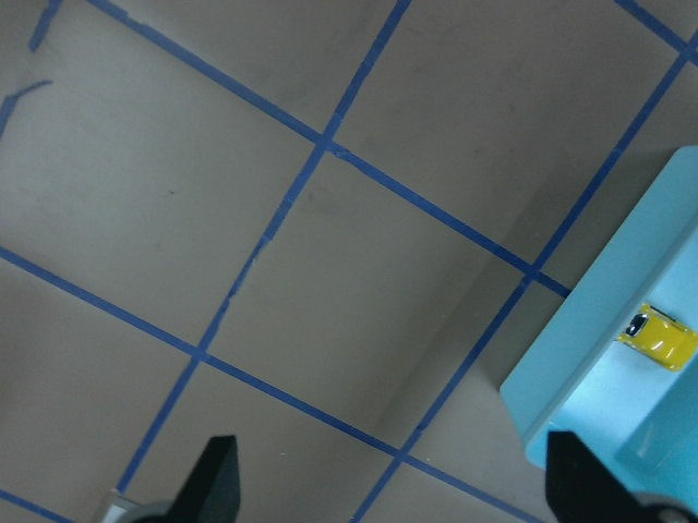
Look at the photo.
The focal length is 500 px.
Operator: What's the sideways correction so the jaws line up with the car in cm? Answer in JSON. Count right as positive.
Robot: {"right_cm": 27.6}
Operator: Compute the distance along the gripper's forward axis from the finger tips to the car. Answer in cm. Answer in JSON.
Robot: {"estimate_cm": 32.0}
